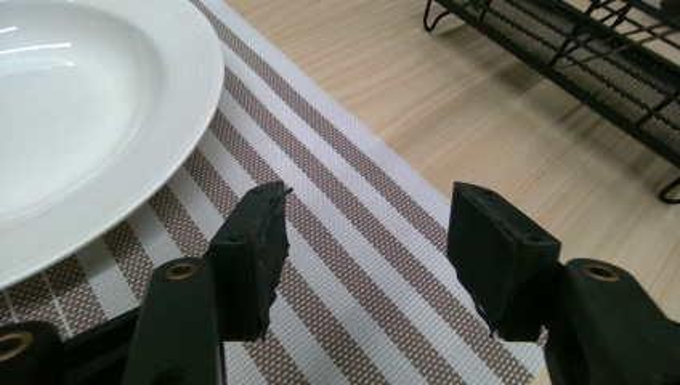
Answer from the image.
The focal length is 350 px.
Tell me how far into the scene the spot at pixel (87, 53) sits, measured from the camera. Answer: roughly 19.8 centimeters
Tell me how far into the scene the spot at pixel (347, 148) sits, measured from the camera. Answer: roughly 19.1 centimeters
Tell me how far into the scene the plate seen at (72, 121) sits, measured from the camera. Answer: roughly 17.7 centimeters
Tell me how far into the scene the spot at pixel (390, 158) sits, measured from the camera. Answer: roughly 19.0 centimeters
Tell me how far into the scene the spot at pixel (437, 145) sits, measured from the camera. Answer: roughly 19.9 centimeters
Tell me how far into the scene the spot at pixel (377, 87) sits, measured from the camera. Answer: roughly 22.2 centimeters
